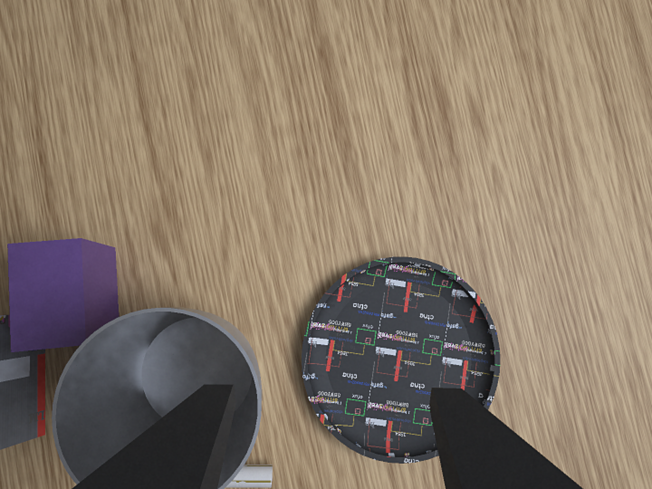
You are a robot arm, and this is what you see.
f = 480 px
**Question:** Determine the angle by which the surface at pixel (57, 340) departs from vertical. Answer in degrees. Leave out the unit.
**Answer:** 90

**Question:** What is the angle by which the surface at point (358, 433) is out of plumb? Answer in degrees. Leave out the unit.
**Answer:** 68

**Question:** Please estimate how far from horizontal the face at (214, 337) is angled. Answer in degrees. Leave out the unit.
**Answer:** 0

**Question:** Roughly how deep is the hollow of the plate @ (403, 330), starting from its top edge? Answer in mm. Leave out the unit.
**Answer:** 9

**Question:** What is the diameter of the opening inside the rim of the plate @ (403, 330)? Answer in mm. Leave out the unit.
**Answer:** 136

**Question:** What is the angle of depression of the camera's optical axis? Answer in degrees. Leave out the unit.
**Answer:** 82

